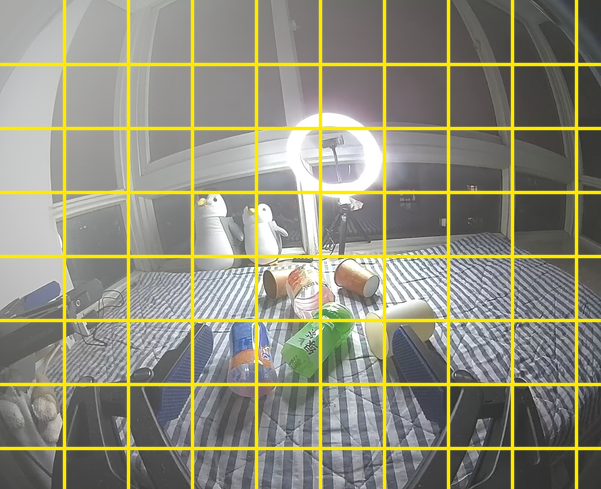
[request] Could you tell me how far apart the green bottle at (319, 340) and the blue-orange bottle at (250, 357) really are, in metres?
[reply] around 0.098 m
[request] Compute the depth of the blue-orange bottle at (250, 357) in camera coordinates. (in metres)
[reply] around 0.273 m
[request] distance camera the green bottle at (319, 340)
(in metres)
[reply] around 0.309 m
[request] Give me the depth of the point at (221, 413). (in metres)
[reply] around 0.249 m
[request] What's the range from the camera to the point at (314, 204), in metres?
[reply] around 0.792 m
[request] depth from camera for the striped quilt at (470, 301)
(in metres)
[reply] around 0.399 m
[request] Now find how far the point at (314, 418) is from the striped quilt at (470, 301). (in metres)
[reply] around 0.398 m
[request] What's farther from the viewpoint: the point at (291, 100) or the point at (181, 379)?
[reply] the point at (291, 100)
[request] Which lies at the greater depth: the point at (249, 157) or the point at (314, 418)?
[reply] the point at (249, 157)
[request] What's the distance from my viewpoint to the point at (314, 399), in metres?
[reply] around 0.267 m
